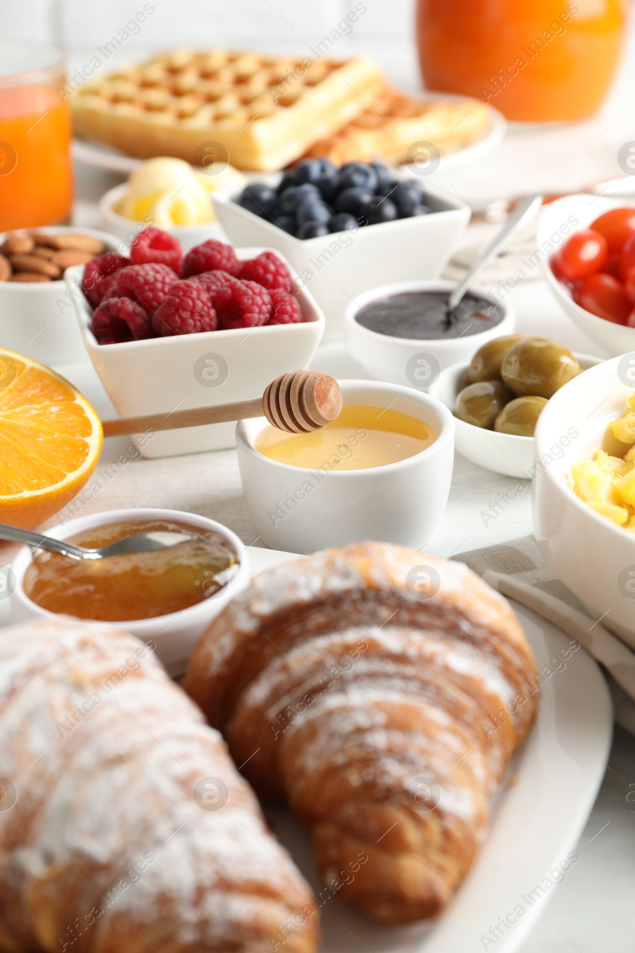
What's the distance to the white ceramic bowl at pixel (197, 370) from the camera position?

I'd say 55.2 centimetres.

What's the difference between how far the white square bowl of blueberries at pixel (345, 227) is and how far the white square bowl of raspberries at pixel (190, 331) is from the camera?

By about 8.4 centimetres.

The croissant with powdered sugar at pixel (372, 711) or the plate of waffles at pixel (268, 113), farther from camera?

The farther one is the plate of waffles.

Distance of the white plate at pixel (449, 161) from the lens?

I'd say 79.8 centimetres.

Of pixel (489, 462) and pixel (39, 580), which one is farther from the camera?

Farther: pixel (489, 462)

